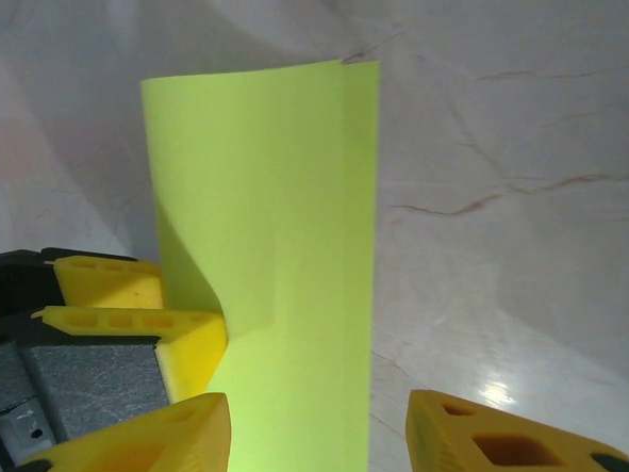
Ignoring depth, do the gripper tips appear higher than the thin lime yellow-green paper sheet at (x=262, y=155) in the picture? no
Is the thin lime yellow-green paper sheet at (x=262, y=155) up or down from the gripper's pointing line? up
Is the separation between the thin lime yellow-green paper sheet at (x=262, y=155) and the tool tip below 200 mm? yes
